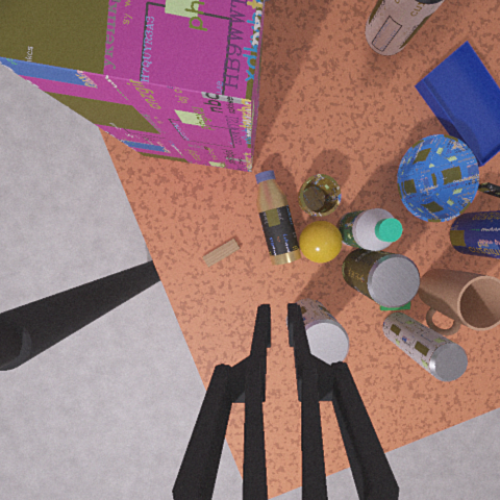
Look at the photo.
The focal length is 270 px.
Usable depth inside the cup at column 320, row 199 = 4.8 cm
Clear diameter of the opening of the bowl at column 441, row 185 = 12.4 cm
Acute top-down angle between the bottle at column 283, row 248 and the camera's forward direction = 19 degrees
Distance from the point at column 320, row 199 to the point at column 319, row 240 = 9.0 cm
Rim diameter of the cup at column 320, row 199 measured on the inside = 5.3 cm
